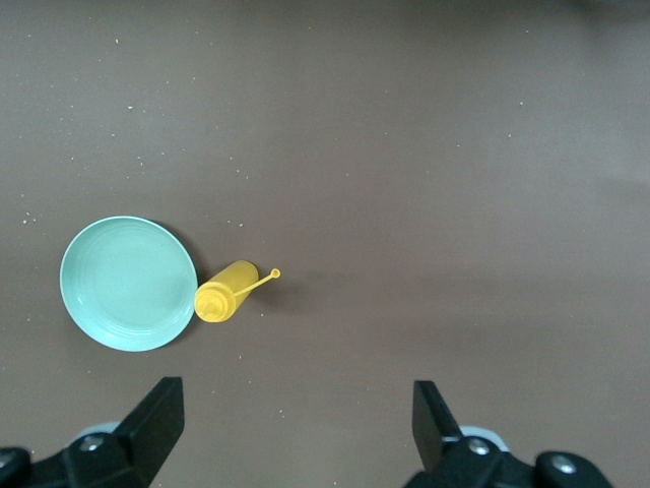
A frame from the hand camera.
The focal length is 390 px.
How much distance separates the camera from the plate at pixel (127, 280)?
576 mm.

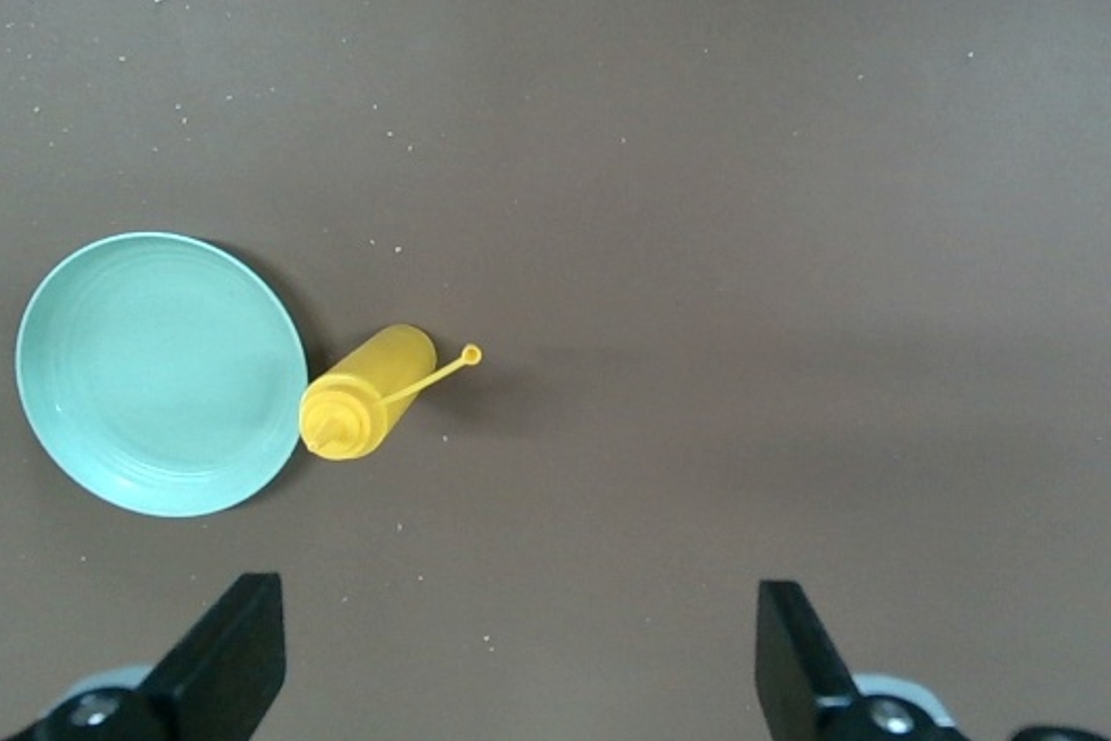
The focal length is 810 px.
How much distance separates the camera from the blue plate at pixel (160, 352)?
559 mm.

